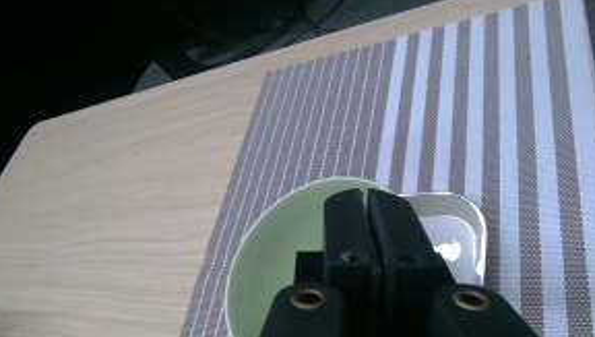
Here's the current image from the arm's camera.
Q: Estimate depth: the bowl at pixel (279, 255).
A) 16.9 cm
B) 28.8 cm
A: B
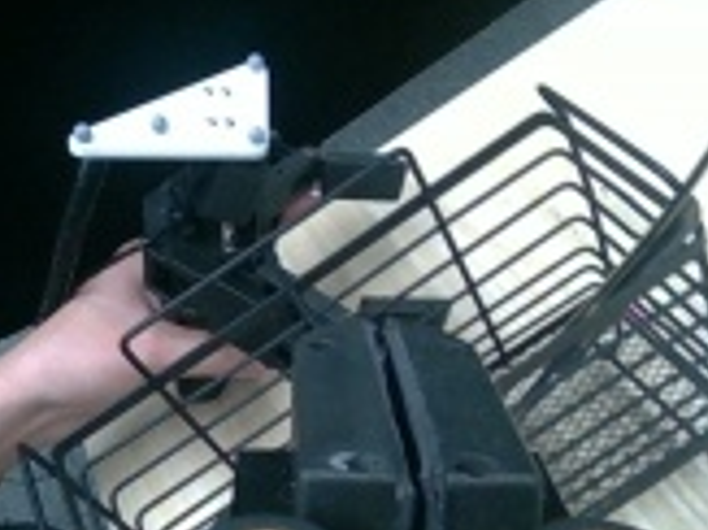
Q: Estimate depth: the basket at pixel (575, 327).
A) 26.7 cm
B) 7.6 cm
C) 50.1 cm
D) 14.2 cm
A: A
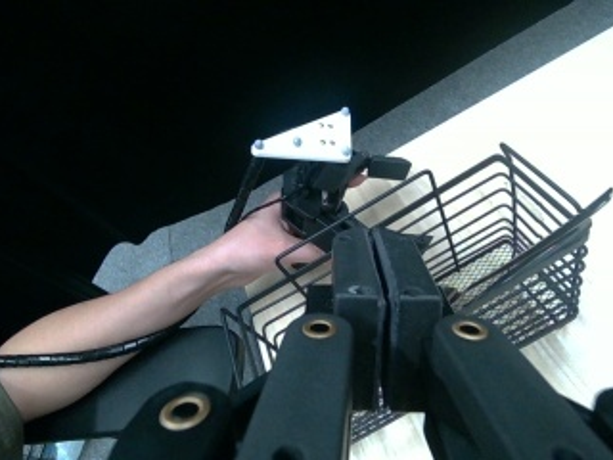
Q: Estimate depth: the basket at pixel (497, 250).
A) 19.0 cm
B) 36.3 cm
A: B
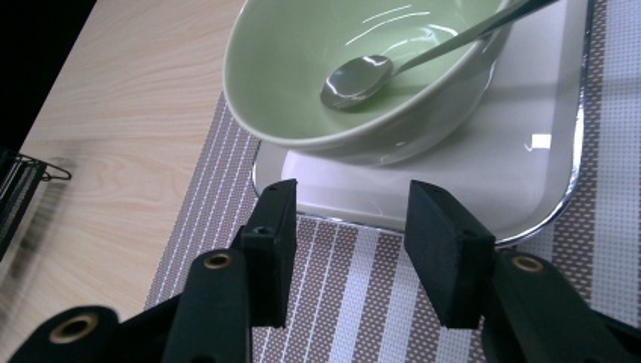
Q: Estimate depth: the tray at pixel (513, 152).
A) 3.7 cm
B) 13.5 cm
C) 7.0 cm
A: B
